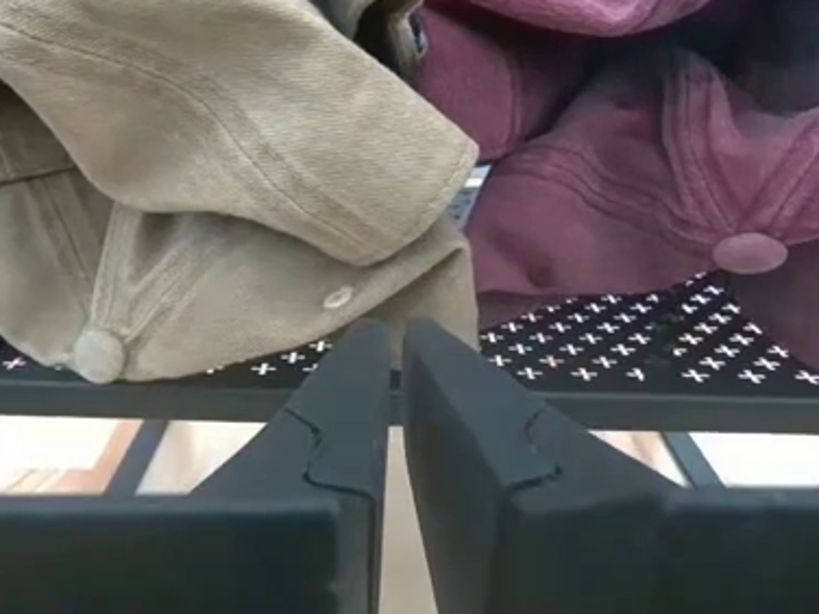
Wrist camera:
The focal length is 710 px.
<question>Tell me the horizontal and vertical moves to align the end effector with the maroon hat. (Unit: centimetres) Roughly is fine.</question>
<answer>14 to the right, 2 up</answer>
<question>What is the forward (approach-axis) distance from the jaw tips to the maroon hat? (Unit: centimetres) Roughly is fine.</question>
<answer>18</answer>
